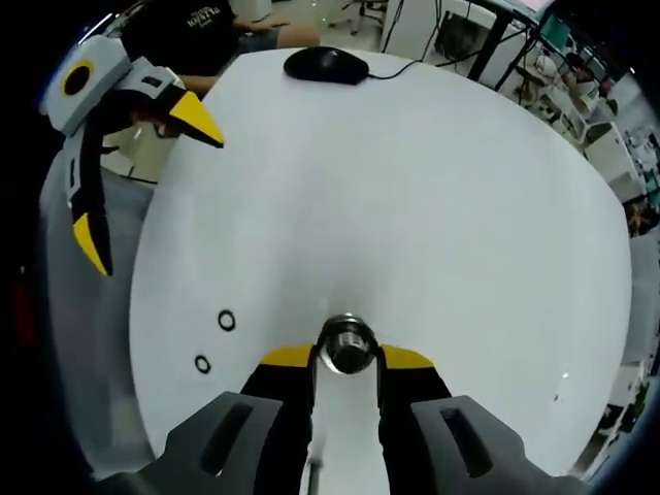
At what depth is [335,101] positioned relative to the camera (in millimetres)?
206

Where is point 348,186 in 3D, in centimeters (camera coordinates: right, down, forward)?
(0.8, -5.8, 18.6)

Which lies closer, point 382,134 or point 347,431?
point 347,431

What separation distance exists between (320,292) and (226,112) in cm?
24.3

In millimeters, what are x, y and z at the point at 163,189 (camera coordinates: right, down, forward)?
(-204, -73, 187)

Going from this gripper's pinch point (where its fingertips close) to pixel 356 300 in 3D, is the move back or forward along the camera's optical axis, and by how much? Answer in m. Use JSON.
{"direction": "forward", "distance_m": 0.043}

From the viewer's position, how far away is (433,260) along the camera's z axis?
17.5 centimetres

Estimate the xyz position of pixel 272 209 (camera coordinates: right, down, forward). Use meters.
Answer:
(-0.057, -0.037, 0.182)

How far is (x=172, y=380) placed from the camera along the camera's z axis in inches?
5.92

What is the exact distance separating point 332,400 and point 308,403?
0.370 ft

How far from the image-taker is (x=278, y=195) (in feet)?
0.60

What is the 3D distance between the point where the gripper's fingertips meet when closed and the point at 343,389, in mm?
59

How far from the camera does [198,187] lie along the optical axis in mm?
187

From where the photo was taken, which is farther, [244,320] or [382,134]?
[382,134]

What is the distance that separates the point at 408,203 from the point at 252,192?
14.2cm

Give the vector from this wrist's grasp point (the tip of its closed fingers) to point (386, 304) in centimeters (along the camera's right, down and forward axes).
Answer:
(3.4, -2.0, 4.3)

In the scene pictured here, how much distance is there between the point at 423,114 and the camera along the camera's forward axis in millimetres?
204

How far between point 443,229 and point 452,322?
0.271 feet

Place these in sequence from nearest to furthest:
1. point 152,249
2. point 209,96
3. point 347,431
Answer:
point 347,431, point 152,249, point 209,96

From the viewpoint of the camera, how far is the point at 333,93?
209 mm

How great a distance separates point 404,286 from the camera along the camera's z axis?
171 millimetres

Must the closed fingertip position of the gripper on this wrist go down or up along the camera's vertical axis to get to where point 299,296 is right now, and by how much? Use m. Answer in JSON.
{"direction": "up", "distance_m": 0.027}

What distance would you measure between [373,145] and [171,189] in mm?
225

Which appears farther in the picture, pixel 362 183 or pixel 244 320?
pixel 362 183

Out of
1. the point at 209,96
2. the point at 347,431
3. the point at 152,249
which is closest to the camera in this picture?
the point at 347,431

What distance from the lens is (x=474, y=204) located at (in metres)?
0.18

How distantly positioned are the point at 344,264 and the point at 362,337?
0.07m
